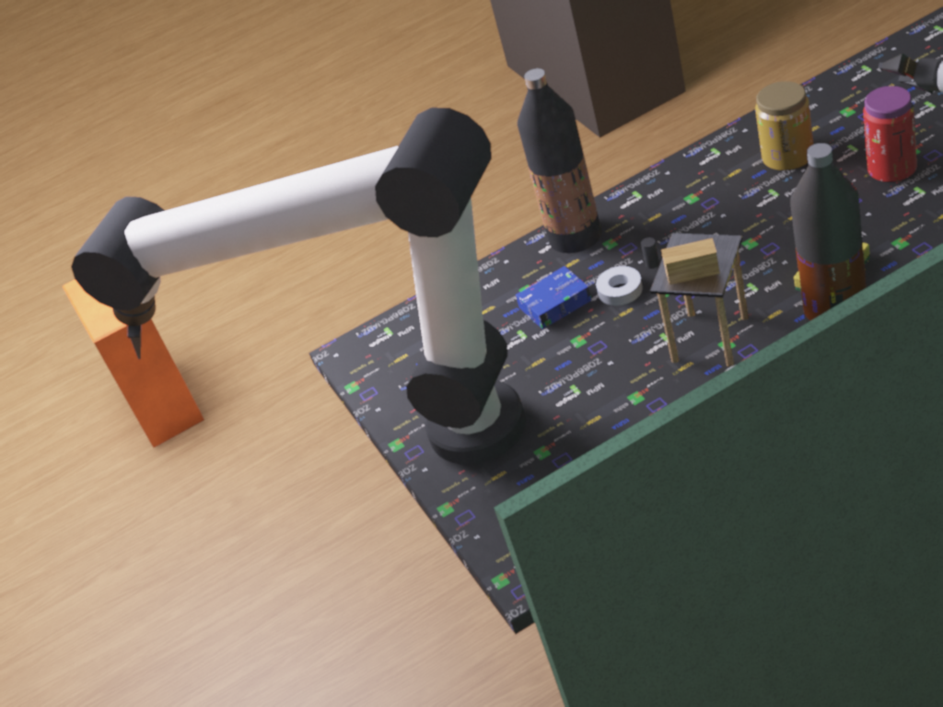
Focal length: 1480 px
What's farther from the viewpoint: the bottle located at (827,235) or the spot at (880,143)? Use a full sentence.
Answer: Seen from the camera, of the bottle located at (827,235) and the spot at (880,143) the further one is the spot at (880,143).
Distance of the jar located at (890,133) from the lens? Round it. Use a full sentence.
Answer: The jar located at (890,133) has a depth from the camera of 7 ft.
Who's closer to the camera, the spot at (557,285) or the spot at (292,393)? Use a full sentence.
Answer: Out of the spot at (557,285) and the spot at (292,393), closest to the camera is the spot at (557,285).
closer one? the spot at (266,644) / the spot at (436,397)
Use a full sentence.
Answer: In the comparison between the spot at (266,644) and the spot at (436,397), the closer to the camera is the spot at (436,397).
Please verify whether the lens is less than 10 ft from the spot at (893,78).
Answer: Yes
